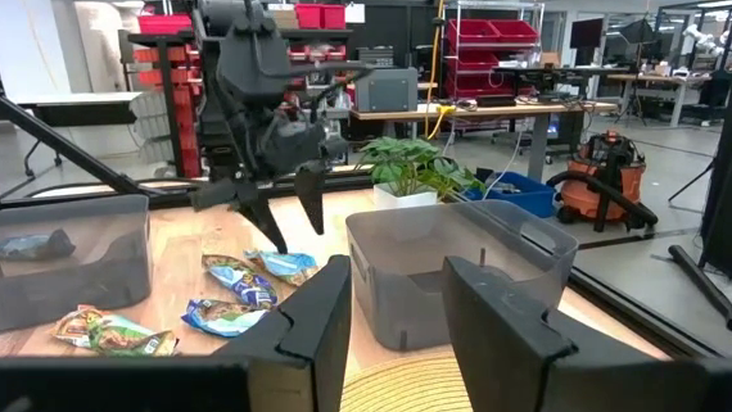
<question>Need the closer of pixel (294, 19) and pixel (442, 198) to the camera.</question>
<answer>pixel (442, 198)</answer>
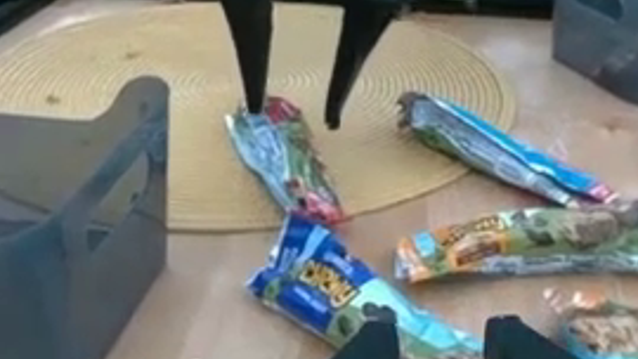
<question>Need the closer of pixel (629, 312) and pixel (15, 36) to the camera.</question>
<answer>pixel (629, 312)</answer>
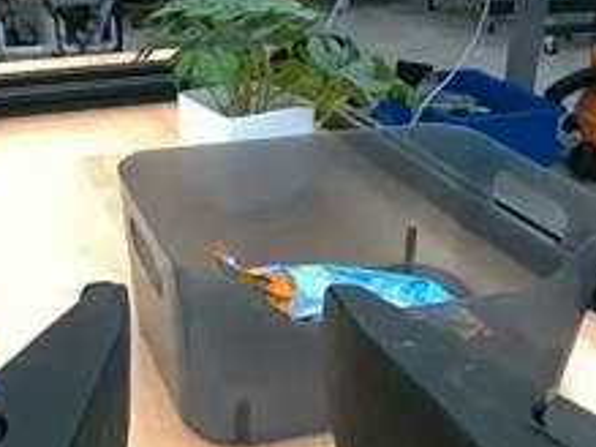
<question>Need the closer of pixel (333, 301) and pixel (200, 173) to the camera.</question>
<answer>pixel (333, 301)</answer>
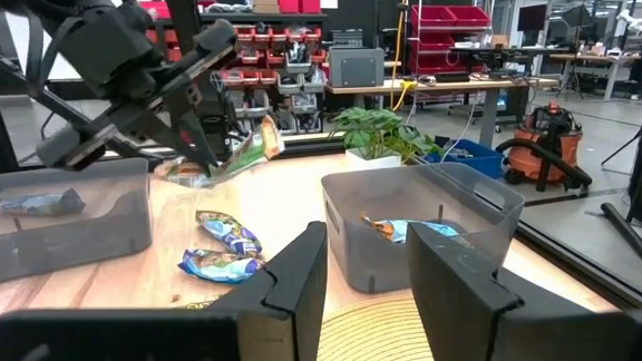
<question>Need the closer of pixel (540, 135) and pixel (138, 75) to the camera.</question>
<answer>pixel (138, 75)</answer>
